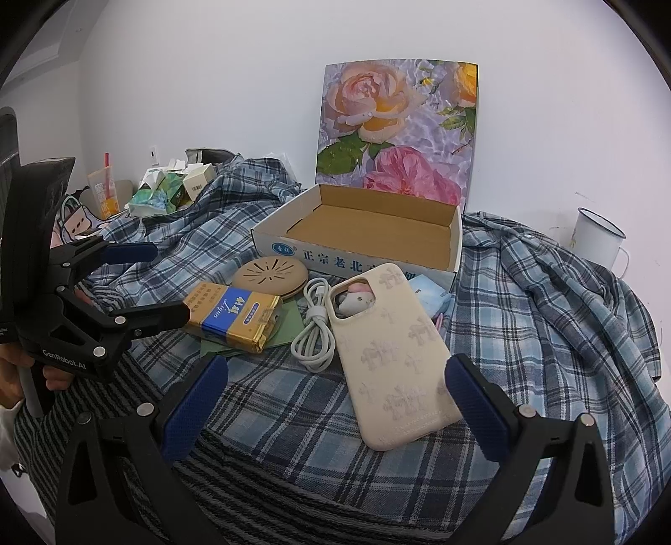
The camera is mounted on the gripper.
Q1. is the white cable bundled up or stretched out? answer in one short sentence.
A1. the white cable is bundled up.

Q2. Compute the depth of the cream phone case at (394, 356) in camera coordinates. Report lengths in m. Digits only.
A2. 0.160

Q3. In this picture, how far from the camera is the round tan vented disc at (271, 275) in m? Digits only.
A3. 0.253

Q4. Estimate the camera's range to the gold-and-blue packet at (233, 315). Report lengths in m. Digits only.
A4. 0.200

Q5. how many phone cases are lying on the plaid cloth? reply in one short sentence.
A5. there is one phone case on the cloth.

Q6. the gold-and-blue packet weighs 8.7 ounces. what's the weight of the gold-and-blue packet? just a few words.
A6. 8.7 ounces

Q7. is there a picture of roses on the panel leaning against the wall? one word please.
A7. yes

